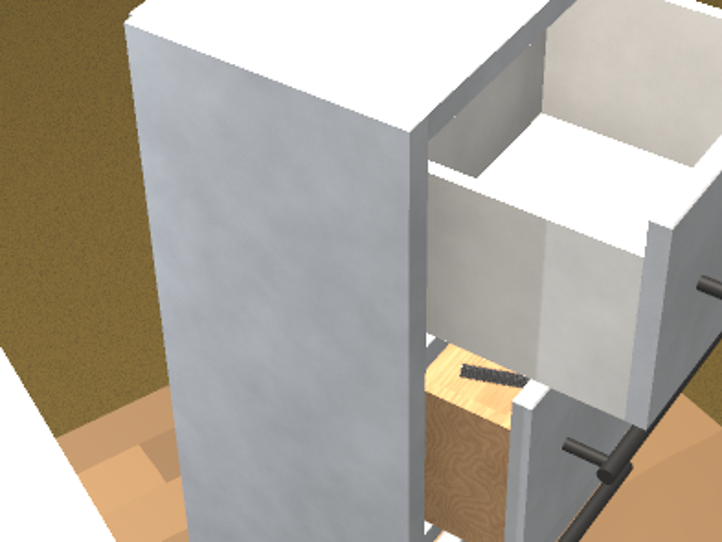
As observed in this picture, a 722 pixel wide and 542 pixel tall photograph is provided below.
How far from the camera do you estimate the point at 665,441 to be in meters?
1.294

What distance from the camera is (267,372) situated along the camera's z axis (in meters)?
0.981

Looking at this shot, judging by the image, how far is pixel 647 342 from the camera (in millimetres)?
830

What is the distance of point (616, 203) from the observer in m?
0.998

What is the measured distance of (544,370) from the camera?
887 mm

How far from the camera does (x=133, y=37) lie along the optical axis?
2.890ft

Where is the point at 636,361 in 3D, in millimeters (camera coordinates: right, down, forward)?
(132, 43, 842)

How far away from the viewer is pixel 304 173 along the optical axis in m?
0.865

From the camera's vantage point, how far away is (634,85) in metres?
1.010

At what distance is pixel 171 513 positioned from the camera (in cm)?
124.9
